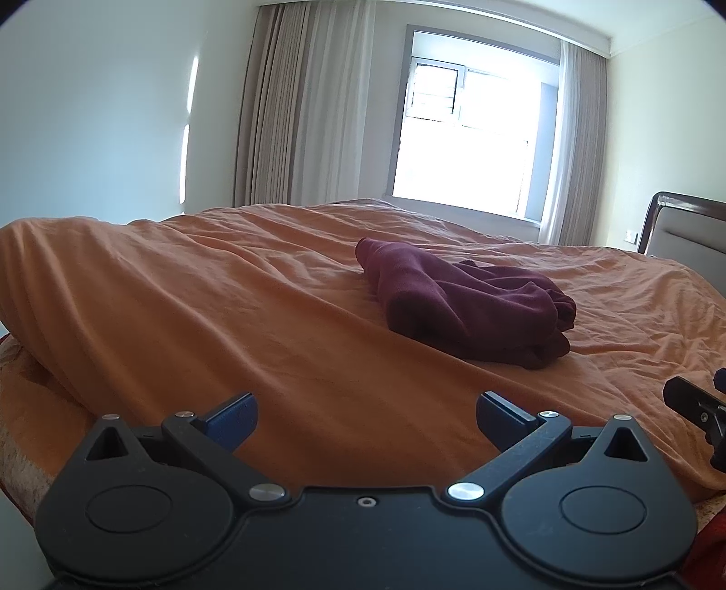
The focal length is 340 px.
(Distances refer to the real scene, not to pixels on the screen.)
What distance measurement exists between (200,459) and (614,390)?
35.9 cm

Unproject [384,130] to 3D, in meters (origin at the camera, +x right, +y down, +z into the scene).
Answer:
(0.135, -1.564, 2.609)

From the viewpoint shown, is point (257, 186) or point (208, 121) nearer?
point (208, 121)

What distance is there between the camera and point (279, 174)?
106.95 inches

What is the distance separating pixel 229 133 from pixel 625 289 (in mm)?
2934

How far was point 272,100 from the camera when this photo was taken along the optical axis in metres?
2.456

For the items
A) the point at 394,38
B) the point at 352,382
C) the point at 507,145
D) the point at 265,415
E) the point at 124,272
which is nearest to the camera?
the point at 265,415

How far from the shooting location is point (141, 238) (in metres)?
0.356

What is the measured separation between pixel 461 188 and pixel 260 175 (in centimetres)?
202.7

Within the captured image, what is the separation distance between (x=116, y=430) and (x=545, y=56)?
3.599 metres

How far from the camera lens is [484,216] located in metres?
2.793

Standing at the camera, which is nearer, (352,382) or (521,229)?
(352,382)

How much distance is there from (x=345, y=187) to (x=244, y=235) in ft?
7.848

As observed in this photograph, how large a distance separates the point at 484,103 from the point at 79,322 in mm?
3894

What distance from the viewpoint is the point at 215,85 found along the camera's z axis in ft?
6.515

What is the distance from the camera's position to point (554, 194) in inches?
98.83

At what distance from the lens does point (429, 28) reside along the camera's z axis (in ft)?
7.182

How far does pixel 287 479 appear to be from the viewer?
18.2cm

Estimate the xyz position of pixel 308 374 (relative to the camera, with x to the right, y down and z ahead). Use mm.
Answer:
(-41, 41, 229)

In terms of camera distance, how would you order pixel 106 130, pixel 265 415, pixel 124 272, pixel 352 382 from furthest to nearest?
pixel 106 130
pixel 124 272
pixel 352 382
pixel 265 415

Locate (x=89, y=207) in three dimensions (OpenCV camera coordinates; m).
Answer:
(-1.394, -0.535, 1.207)

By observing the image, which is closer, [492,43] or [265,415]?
[265,415]

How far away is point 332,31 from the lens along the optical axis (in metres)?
2.206
